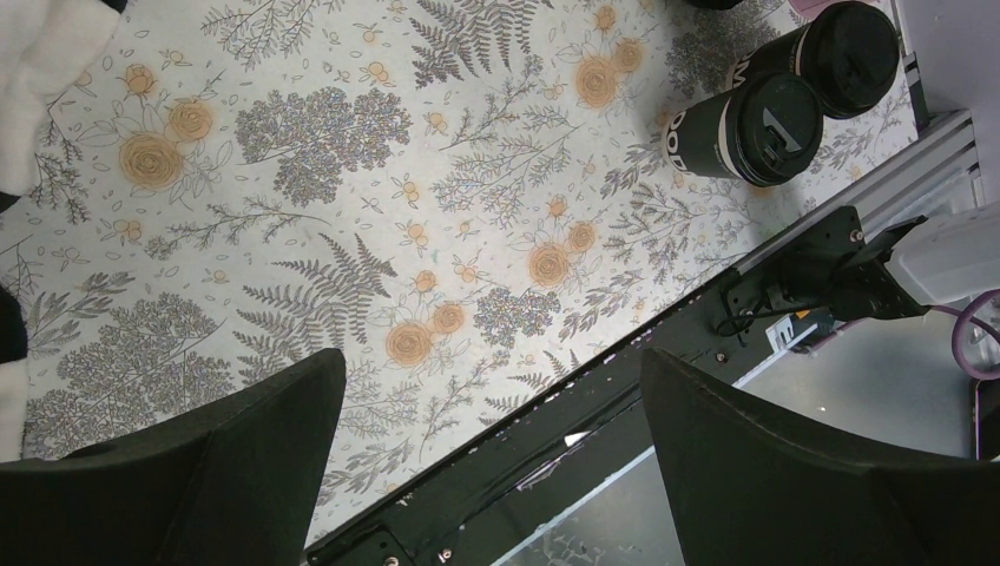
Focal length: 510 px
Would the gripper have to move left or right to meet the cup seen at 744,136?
right
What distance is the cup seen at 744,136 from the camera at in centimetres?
approximately 38.4cm
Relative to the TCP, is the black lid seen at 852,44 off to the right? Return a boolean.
true
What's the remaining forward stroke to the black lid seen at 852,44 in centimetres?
approximately 32.4cm
